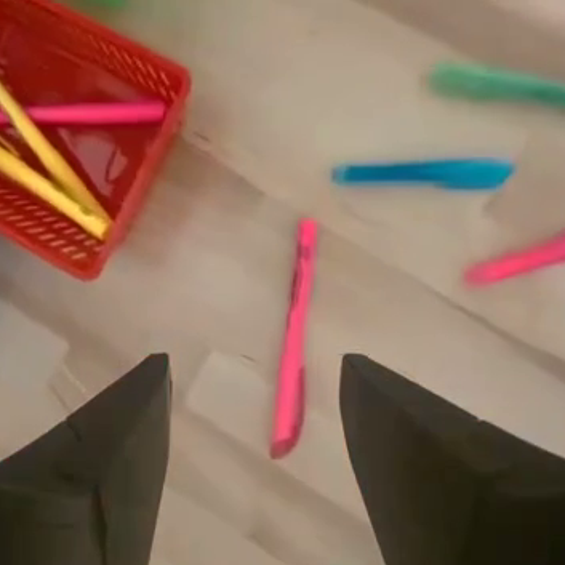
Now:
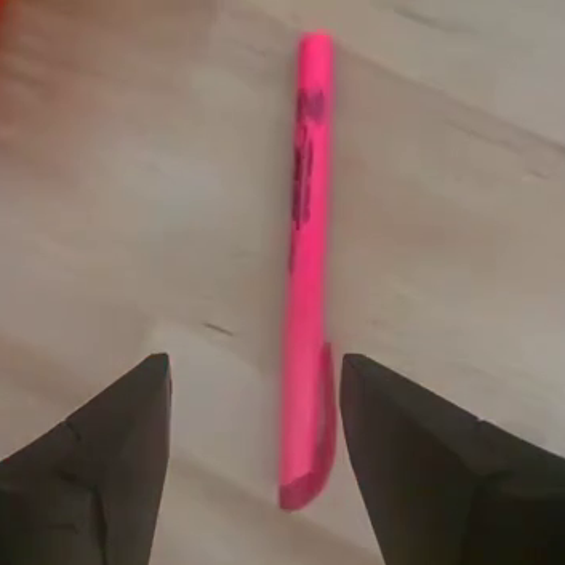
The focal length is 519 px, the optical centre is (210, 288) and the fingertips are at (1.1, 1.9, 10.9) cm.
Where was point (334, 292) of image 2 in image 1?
[308, 342]
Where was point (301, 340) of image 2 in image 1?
[289, 364]
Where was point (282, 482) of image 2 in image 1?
[272, 443]
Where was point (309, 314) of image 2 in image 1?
[295, 351]
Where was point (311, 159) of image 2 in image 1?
[302, 277]
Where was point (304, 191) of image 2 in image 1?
[297, 292]
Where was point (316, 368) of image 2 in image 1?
[296, 380]
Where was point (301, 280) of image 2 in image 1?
[292, 334]
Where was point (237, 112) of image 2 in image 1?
[266, 246]
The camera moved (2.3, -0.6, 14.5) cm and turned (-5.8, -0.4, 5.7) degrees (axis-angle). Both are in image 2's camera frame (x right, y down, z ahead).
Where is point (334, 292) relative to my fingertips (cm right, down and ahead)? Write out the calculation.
Match in image 1: (308, 342)
Lens distortion: small
Corrected for the turn = (308, 342) rotated by (5.8, 0.4, -5.7) degrees = (314, 279)
Disparity in x = 314 - 334 = -20 px
Pixels from centre = 314 - 210 = 104 px
Depth = (focal length × move right - pixels from centre × move ahead) / disparity = (519 × 2.3 - 104 × 14.5) / (-20) = (1193.7 - 1508) / (-20) = -314.3 / (-20) = 15.7 cm
Right of the camera = (x - centre x) × depth / focal length = (334 - 210) × 15.7 / 519 = 3.8 cm
Down from the camera = (y - centre y) × depth / focal length = (292 - 288) × 15.7 / 519 = 0.1 cm
Offset = (right, down, depth) - fingertips = (3.8, 0.1, 15.7) - (1.1, 1.9, 10.9) = (2.7, -1.8, 4.8) cm
Between the fingers? no
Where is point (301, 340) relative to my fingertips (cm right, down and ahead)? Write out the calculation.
Match in image 1: (289, 364)
Lens distortion: small
Corrected for the turn = (289, 364) rotated by (5.8, 0.4, -5.7) degrees = (297, 303)
Disparity in y = 303 - 340 = -37 px
Pixels from centre = 303 - 288 = 15 px
Depth = (focal length × move down - pixels from centre × move ahead) / disparity = (519 × (-0.6) - 15 × 14.5) / (-37) = (-311.4 - 217.5) / (-37) = -528.9 / (-37) = 14.3 cm
Right of the camera = (x - centre x) × depth / focal length = (301 - 210) × 14.3 / 519 = 2.5 cm
Down from the camera = (y - centre y) × depth / focal length = (340 - 288) × 14.3 / 519 = 1.4 cm
Offset = (right, down, depth) - fingertips = (2.5, 1.4, 14.3) - (1.1, 1.9, 10.9) = (1.4, -0.5, 3.4) cm
Between the fingers? no
